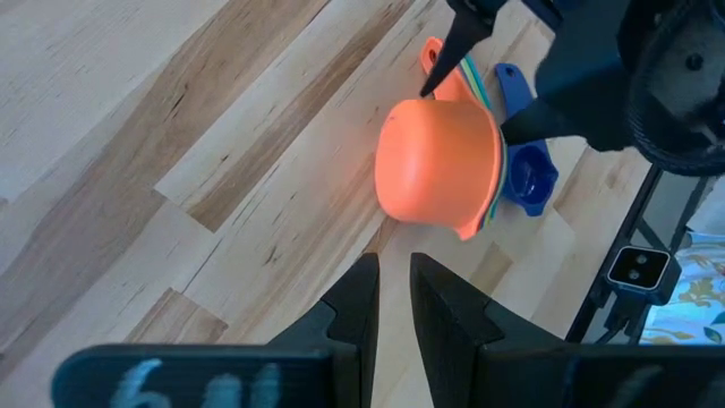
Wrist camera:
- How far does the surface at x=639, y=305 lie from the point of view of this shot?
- 33.8 centimetres
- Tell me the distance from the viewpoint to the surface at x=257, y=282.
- 24.0 centimetres
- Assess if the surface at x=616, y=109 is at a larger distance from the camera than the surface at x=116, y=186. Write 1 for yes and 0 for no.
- 0
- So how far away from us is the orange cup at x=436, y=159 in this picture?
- 20.8 centimetres
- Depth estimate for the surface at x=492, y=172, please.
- 21.6 centimetres
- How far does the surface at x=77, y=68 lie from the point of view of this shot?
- 20.2 centimetres
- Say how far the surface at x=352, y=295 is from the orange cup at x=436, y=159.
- 14.6 centimetres
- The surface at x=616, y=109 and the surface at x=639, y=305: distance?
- 29.0 centimetres
